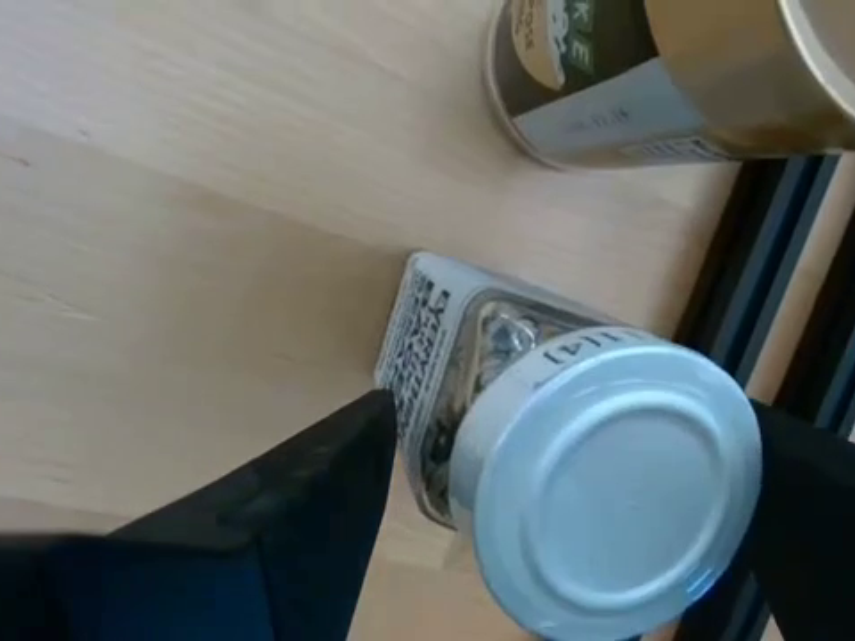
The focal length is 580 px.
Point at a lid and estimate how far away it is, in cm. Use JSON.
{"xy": [604, 474], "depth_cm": 8.2}
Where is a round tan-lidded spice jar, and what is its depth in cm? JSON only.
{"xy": [636, 82], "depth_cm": 10.2}
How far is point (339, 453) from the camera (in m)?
0.078
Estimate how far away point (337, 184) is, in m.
0.164
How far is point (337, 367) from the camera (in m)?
0.175
